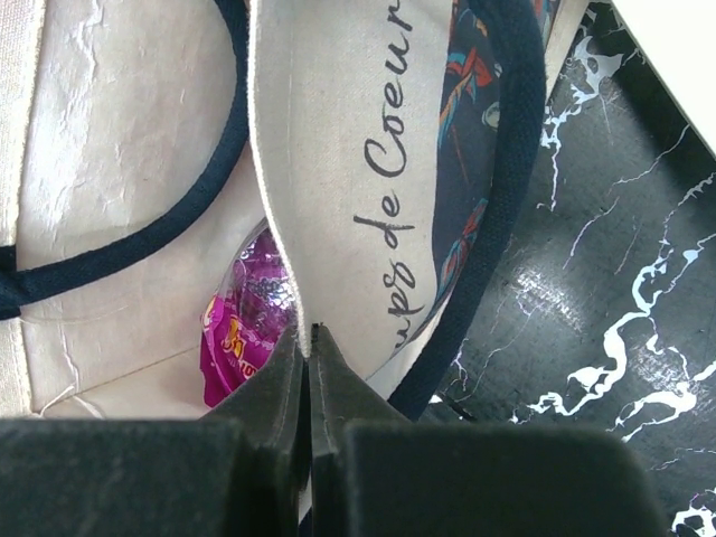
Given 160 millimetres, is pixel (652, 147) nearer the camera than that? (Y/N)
N
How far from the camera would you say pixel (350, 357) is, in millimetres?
159
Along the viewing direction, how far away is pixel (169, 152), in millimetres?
252
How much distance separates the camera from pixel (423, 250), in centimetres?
18.0
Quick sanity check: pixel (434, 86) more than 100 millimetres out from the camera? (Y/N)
Y
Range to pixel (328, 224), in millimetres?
149
